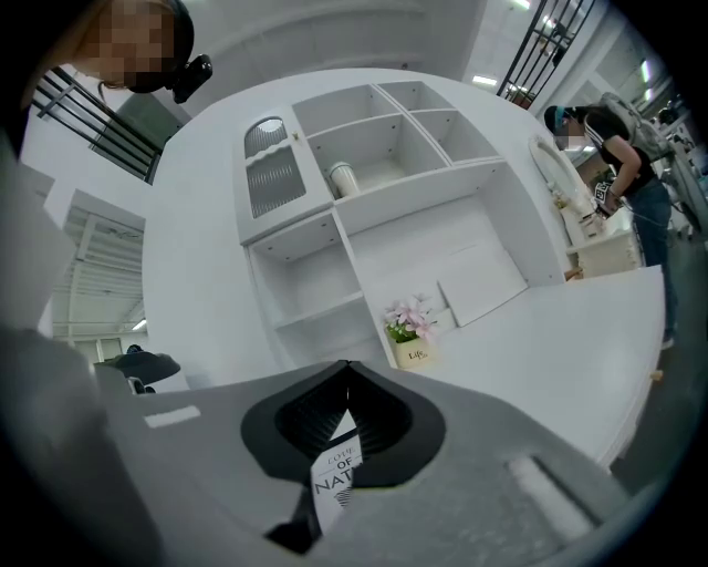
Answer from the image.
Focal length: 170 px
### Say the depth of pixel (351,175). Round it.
In this image, the depth of pixel (351,175) is roughly 20 in.

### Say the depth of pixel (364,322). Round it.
In this image, the depth of pixel (364,322) is roughly 24 in.

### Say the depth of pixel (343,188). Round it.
In this image, the depth of pixel (343,188) is roughly 20 in.

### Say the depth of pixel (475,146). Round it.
In this image, the depth of pixel (475,146) is roughly 19 in.

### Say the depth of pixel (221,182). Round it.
In this image, the depth of pixel (221,182) is roughly 31 in.

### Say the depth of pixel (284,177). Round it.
In this image, the depth of pixel (284,177) is roughly 18 in.

